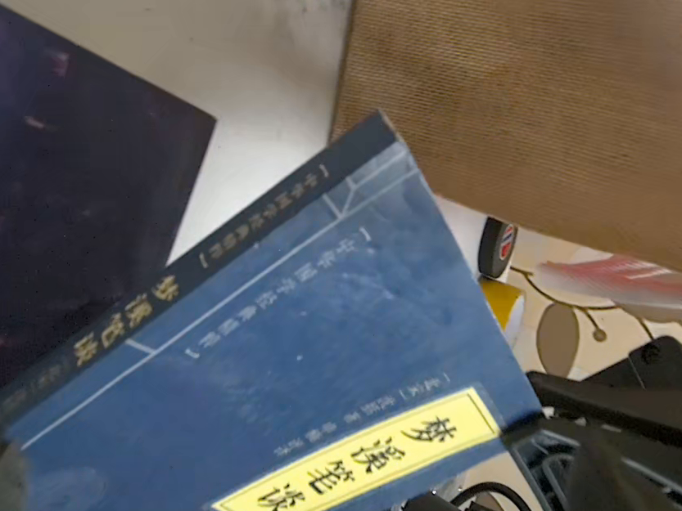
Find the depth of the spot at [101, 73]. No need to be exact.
roughly 16 centimeters
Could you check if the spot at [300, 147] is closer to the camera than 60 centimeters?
yes
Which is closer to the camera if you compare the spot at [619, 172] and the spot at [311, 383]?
the spot at [311, 383]
